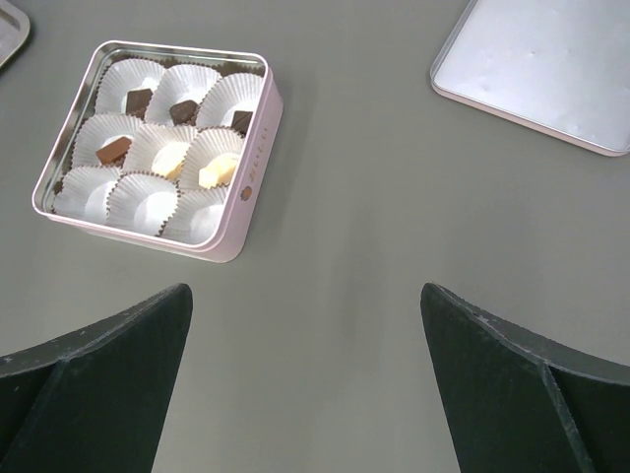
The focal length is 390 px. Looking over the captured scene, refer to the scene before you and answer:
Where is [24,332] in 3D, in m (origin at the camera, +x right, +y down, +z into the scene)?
(-0.275, 0.088, 0.360)

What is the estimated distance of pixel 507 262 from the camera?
1.010ft

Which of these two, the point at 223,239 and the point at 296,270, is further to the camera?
the point at 296,270

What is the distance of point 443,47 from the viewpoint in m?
0.370

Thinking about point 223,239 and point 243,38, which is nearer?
point 223,239

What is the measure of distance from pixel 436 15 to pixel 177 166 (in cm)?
29.6

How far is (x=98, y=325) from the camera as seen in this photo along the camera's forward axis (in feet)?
0.324

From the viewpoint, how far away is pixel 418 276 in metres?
0.316

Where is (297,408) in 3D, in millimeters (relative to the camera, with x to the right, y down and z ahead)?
(-14, 133, 304)

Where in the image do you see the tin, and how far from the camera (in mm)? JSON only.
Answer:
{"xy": [245, 188], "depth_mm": 331}

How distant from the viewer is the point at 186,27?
432mm

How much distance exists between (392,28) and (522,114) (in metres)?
0.157

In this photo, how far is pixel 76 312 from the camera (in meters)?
0.357

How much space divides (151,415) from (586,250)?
0.326m

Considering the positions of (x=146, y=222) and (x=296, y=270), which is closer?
(x=296, y=270)

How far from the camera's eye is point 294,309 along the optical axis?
0.325m

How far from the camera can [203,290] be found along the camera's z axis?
1.126 feet

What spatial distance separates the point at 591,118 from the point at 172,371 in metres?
0.376
